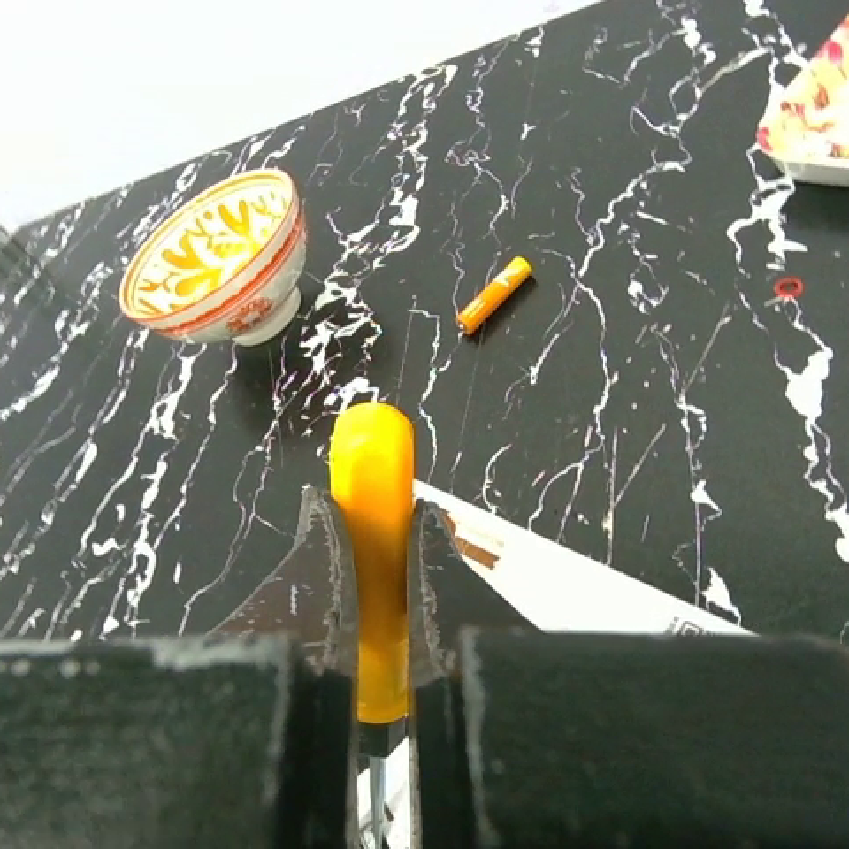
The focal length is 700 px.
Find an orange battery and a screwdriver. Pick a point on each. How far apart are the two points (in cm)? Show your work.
Orange battery: pixel (519, 269), depth ≈ 31.9 cm
Screwdriver: pixel (372, 434), depth ≈ 12.7 cm
Gap in the image plane ≈ 9.6 cm
Depth gap = 31.9 - 12.7 = 19.2 cm
Total distance = √(gap in the image plane² + depth gap²) = √(9.6² + 19.2²) = 21.5 cm
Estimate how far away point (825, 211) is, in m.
0.270
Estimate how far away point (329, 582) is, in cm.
9.7
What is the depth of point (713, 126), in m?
0.331
